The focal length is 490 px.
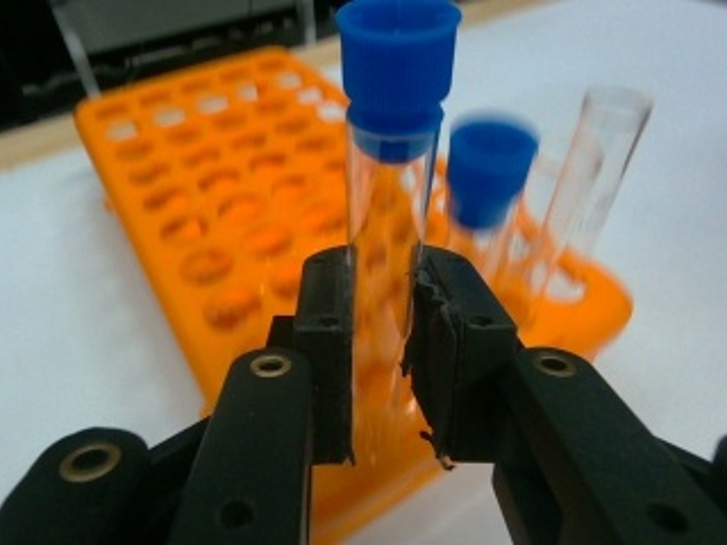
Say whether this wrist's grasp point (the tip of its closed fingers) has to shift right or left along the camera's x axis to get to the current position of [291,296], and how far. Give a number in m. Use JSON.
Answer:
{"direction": "left", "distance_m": 0.026}

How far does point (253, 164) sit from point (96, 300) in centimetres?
9.5

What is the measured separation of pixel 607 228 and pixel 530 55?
0.693 feet

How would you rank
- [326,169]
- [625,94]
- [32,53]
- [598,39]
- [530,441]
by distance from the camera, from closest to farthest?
1. [530,441]
2. [326,169]
3. [625,94]
4. [598,39]
5. [32,53]

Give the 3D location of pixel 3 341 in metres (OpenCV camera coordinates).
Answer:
(-0.154, 0.030, 0.200)

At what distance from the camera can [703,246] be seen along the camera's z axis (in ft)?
0.789

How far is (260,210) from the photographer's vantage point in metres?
0.189

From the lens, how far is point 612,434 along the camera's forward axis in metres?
0.059

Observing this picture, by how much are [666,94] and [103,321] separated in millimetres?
380

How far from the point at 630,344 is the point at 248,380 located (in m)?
0.180

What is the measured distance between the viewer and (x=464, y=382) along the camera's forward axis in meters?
0.077

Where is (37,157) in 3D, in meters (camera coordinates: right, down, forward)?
(-0.226, -0.080, 0.327)

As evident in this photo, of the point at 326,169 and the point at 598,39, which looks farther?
the point at 598,39

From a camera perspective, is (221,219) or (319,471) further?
(221,219)

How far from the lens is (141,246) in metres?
0.172

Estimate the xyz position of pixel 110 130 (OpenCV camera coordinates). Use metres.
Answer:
(-0.124, -0.069, 0.233)

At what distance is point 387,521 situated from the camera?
0.153 metres

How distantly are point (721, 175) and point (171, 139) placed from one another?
292 mm

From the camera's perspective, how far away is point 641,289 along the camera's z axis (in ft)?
0.725

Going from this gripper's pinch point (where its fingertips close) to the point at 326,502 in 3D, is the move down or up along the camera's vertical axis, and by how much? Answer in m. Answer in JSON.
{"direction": "down", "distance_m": 0.037}

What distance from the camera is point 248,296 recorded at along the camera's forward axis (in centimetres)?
15.5

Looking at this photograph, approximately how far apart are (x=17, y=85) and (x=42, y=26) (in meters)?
0.514

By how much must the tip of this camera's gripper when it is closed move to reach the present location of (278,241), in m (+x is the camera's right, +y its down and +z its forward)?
(-0.034, -0.019, 0.064)

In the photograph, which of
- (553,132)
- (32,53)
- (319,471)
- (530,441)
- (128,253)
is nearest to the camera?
(530,441)

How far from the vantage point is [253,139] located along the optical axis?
0.227m

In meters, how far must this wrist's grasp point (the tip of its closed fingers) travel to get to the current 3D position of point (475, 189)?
0.035

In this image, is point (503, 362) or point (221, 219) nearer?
point (503, 362)
